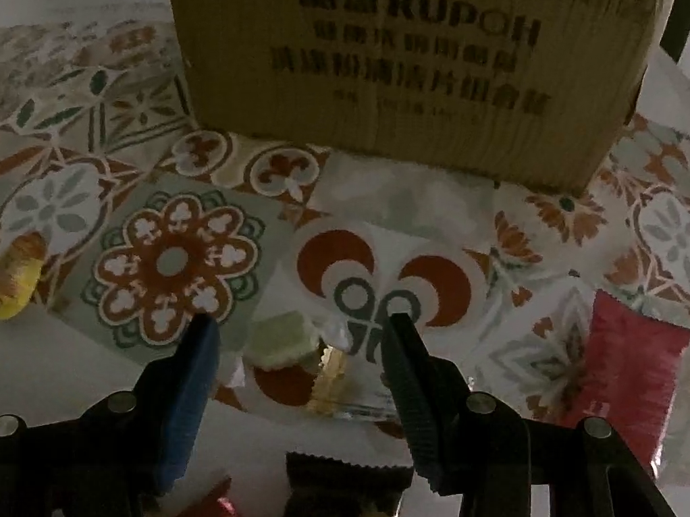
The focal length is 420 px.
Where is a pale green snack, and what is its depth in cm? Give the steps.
Position in the image: (285, 338)
Opposite edges: (243, 352), (317, 330)
Span in pixels = √((317 - 243)² + (352 - 330)²) = 77 px
True span ≈ 2.8 cm
Depth = focal length × true span / span in pixels = 420 × 2.8 / 77 = 15.3 cm
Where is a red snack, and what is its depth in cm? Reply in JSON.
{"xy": [633, 354], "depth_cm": 11.4}
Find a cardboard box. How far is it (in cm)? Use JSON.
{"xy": [461, 18], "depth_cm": 14.5}
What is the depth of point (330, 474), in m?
0.11
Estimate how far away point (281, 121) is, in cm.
21.5
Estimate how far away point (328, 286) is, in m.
0.17
